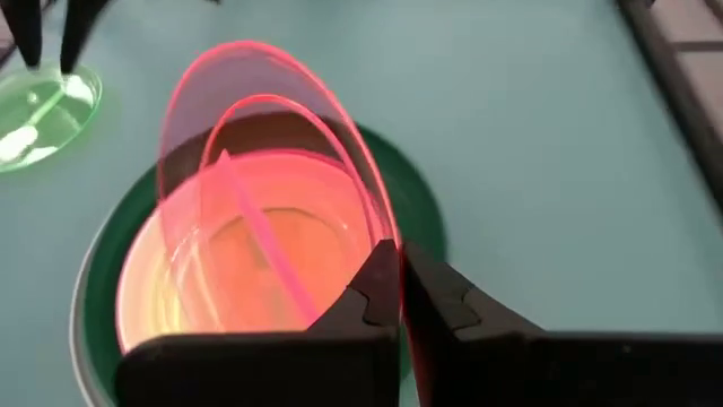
> Is point (643, 352) farther from the camera than point (162, 110), or is it the other way around?
point (162, 110)
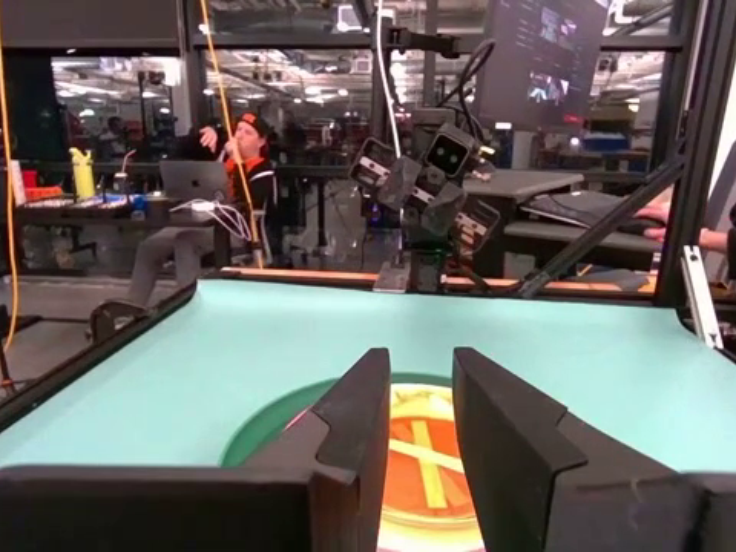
> Is point (32, 295) farther from the camera than point (238, 457), or is it the other way around?
point (32, 295)
